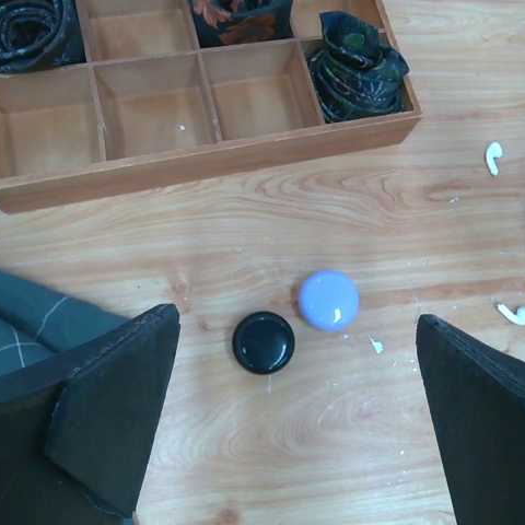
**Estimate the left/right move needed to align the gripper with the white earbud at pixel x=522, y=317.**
Close to 20.1 cm right.

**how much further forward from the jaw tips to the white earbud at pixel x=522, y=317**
13.4 cm from the fingertips.

